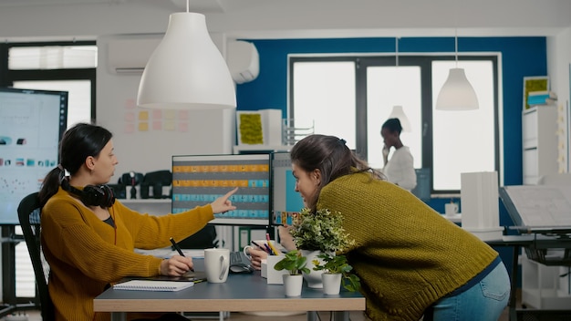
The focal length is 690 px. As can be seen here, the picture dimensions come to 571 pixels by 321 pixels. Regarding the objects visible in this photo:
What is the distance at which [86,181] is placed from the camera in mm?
2561

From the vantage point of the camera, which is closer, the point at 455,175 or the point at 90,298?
the point at 90,298

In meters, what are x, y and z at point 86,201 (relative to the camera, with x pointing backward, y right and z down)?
(-2.42, -0.70, 0.14)

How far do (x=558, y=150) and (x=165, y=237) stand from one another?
4610 mm

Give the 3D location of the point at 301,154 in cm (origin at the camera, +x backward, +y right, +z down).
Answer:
(-221, 5, -2)

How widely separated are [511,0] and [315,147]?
13.8ft

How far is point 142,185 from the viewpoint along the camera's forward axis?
5645mm

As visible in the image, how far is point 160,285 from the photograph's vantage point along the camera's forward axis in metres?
2.01

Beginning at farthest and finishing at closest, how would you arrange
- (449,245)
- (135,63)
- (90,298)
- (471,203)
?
(135,63)
(471,203)
(90,298)
(449,245)

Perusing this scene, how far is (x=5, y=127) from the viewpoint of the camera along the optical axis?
452 centimetres

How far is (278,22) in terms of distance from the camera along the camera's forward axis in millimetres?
5832

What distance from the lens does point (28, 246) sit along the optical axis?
238 cm

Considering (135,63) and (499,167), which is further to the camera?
(499,167)

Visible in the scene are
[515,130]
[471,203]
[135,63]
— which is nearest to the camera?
[471,203]

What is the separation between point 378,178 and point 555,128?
477 centimetres

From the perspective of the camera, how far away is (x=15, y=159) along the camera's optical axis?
451 cm

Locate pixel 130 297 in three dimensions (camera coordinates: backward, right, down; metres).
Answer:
(-1.90, -0.42, 0.38)

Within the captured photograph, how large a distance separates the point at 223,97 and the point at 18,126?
2394 mm

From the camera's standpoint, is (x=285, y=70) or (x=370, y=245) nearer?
(x=370, y=245)

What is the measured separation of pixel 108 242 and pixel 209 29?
3.78 meters

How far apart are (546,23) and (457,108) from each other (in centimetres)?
103

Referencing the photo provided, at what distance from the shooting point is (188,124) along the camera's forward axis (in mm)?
5898

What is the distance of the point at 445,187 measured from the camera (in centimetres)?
736
